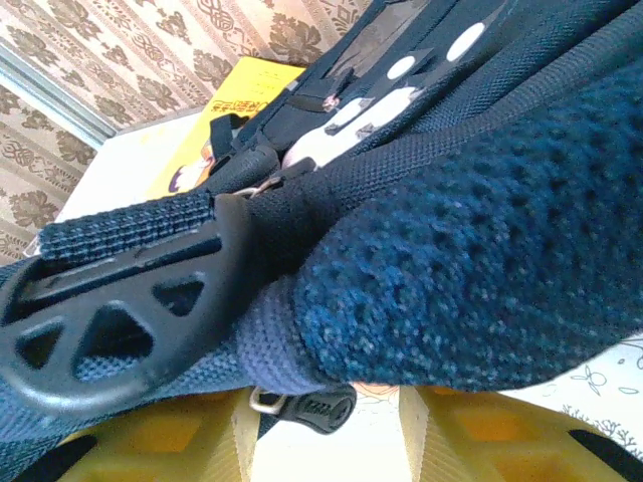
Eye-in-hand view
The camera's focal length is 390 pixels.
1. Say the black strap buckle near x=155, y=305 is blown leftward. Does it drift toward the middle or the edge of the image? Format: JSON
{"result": "the edge"}
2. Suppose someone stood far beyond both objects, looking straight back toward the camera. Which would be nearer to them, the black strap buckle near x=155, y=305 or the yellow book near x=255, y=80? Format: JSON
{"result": "the yellow book"}
